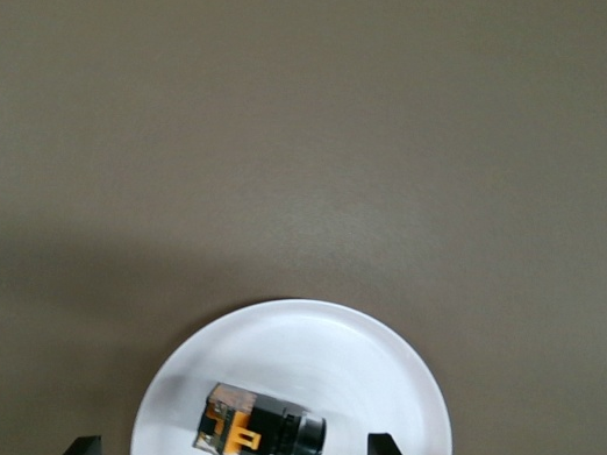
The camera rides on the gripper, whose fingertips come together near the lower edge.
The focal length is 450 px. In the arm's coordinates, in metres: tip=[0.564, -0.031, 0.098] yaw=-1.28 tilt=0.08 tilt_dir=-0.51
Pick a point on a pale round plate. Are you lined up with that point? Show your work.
Pale round plate: pixel (355, 360)
Spot straight below the gripper: (234, 369)
Gap right in the image ~ 0.071 m
Gap up in the image ~ 0.004 m
Image right, in the arm's axes = (cos(yaw), sin(yaw)) = (cos(-1.28), sin(-1.28)) = (0.287, -0.958)
Image up, in the arm's axes = (-sin(yaw), cos(yaw)) = (0.958, 0.287)
Move = gap right * image right + gap up * image up = 0.071 * (0.287, -0.958) + 0.004 * (0.958, 0.287) = (0.024, -0.067) m
Target = tip + move = (0.564, -0.031) + (0.024, -0.067) = (0.588, -0.098) m
Length of the move = sqrt(0.024**2 + (-0.067)**2) = 0.071 m
Lined up (within 0.02 m)? 0.071 >= 0.02, so no
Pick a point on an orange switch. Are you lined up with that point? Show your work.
Orange switch: pixel (258, 432)
Spot straight below the gripper: (234, 369)
Gap right in the image ~ 0.012 m
Gap up in the image ~ -0.026 m
Image right, in the arm's axes = (cos(yaw), sin(yaw)) = (cos(-1.28), sin(-1.28)) = (0.287, -0.958)
Image up, in the arm's axes = (-sin(yaw), cos(yaw)) = (0.958, 0.287)
Move = gap right * image right + gap up * image up = 0.012 * (0.287, -0.958) + (-0.026) * (0.958, 0.287) = (-0.021, -0.019) m
Target = tip + move = (0.564, -0.031) + (-0.021, -0.019) = (0.543, -0.050) m
Length of the move = sqrt((-0.021)**2 + (-0.019)**2) = 0.028 m
Lined up (within 0.02 m)? 0.028 >= 0.02, so no
